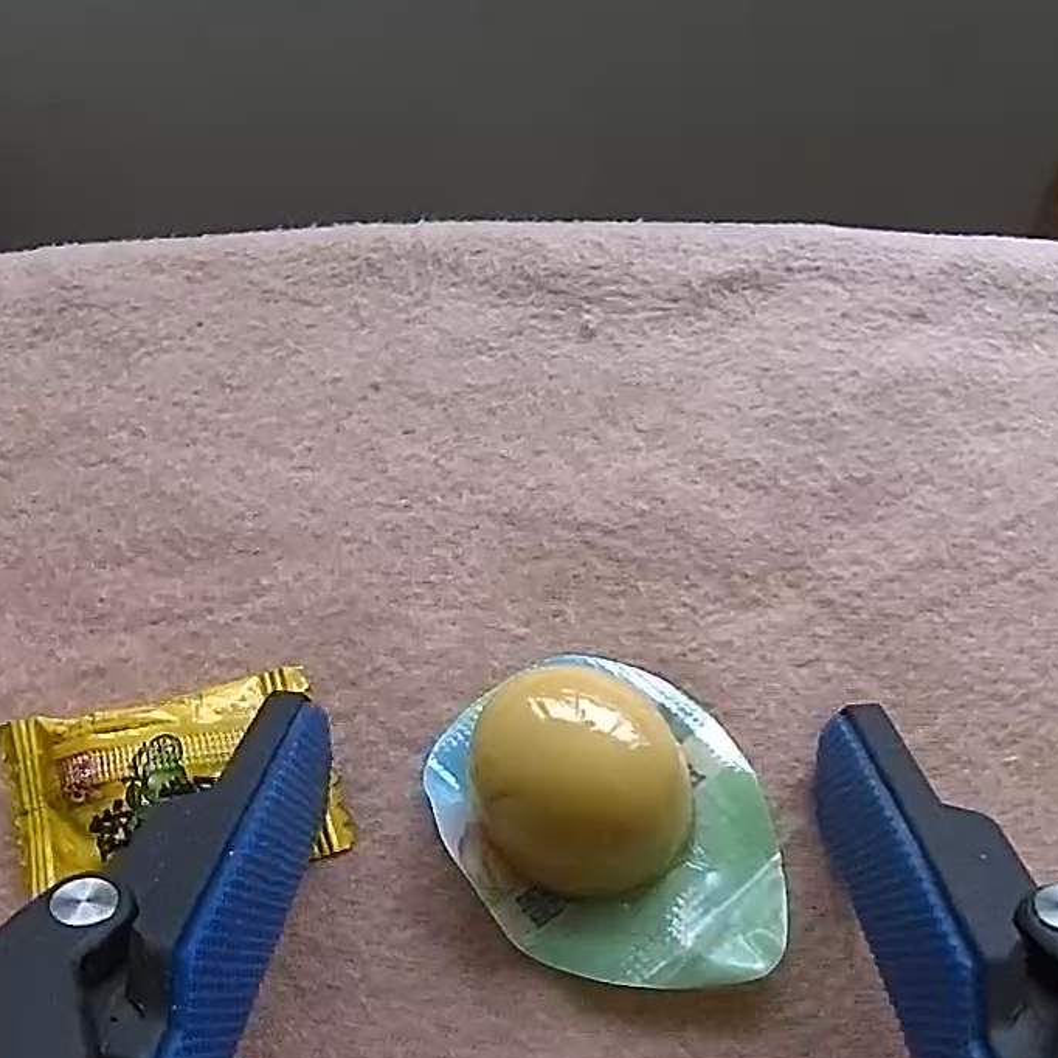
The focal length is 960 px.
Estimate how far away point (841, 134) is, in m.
0.63
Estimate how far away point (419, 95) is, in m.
0.62
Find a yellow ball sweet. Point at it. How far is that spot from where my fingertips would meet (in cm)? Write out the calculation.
Where the fingertips would meet: pixel (570, 733), depth ≈ 12.9 cm
Yellow ball sweet: pixel (577, 768), depth ≈ 10.4 cm
Forward = object depth − fingertip depth = 10.4 − 12.9 = -2.5 cm
Right of the fingertips ≈ 0.1 cm
Down from the fingertips ≈ -0.3 cm
Distance = √(forward² + right² + down²) = √((-2.5)² + 0.1² + (-0.3)²) = 2.5 cm
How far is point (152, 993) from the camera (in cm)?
6.6
